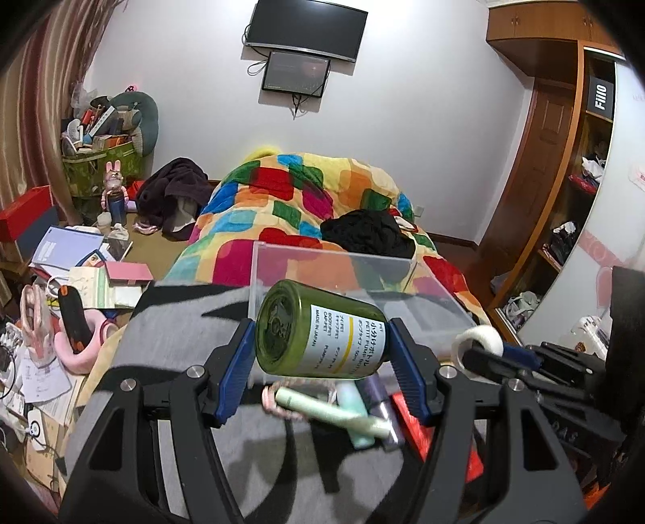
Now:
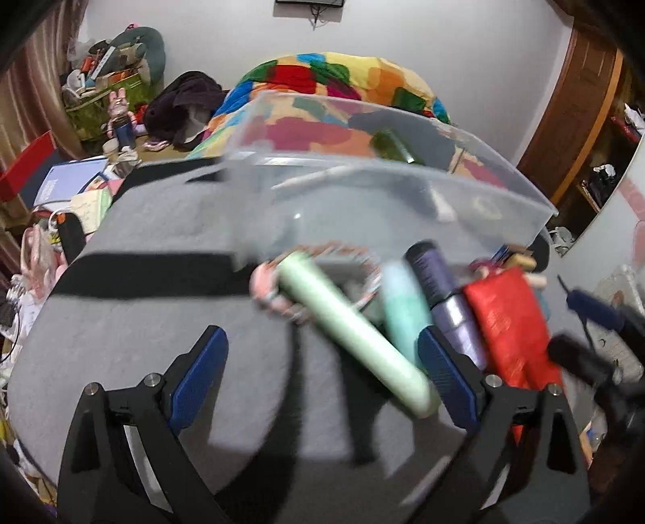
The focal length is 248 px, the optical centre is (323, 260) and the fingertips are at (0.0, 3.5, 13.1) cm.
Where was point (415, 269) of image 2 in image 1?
[359, 387]
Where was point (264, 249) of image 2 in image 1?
[266, 377]
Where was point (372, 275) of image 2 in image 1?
[332, 391]
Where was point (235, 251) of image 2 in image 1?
[248, 378]
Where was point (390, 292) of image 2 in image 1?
[343, 401]
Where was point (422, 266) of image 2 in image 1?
[363, 386]
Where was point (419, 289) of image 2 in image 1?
[361, 400]
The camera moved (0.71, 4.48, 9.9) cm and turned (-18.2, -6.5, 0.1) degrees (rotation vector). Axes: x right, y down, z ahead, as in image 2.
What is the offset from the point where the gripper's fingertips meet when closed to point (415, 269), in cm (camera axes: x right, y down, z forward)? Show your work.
In image 1: (359, 387)
Lens distortion: noticeable, but triangulation still works here
With the camera's turn undone = (359, 387) rotated by (18.2, 6.5, -0.1) degrees = (384, 300)
Shift in x = 384 − 415 = -31 px
Pixels from centre = 384 − 323 = 61 px
Depth = (focal length × move right − pixels from centre × move ahead) ÷ shift = (248 × 0.71 − 61 × 9.9) ÷ (-31) = (176.08 − 603.9) ÷ (-31) = -427.82 ÷ (-31) = 13.8 cm
Right of the camera ≈ 5.4 cm
Down from the camera ≈ 0.5 cm
From the fingertips = (right, down, depth) − fingertips = (5.4, 0.5, 13.8) − (0.0, 3.5, 13.1) = (5.4, -3.0, 0.7) cm
Between the fingers? no
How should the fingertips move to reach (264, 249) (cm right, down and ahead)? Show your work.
In image 1: (266, 377)
Lens distortion: too large to triangulate
Depth by eye ≈ 14.1 cm
Right of the camera = (x − centre x) × depth ÷ focal length = (264 − 323) × 14.1 ÷ 248 = -3.4 cm
Down from the camera = (y − centre y) × depth ÷ focal length = (249 − 260) × 14.1 ÷ 248 = -0.6 cm
From the fingertips = (right, down, depth) − fingertips = (-3.4, -0.6, 14.1) − (0.0, 3.5, 13.1) = (-3.4, -4.1, 1.0) cm
Between the fingers? no
